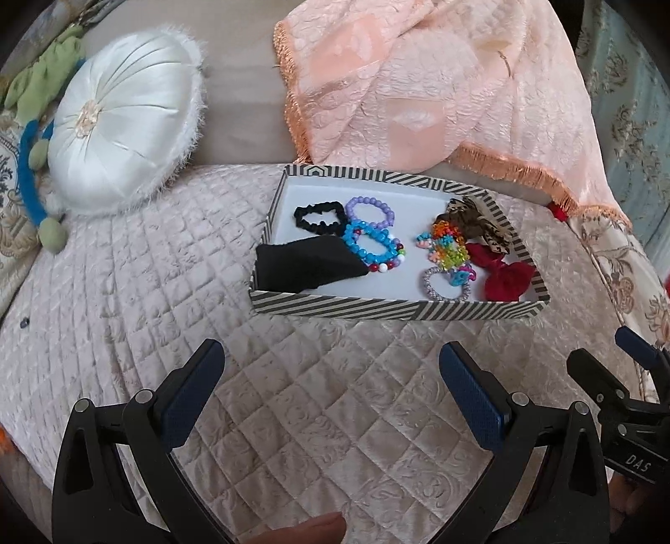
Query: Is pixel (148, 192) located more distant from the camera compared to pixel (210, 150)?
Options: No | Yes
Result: No
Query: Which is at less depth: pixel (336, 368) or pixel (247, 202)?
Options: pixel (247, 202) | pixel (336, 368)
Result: pixel (336, 368)
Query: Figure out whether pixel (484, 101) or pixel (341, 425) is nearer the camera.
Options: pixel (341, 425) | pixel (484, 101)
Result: pixel (341, 425)
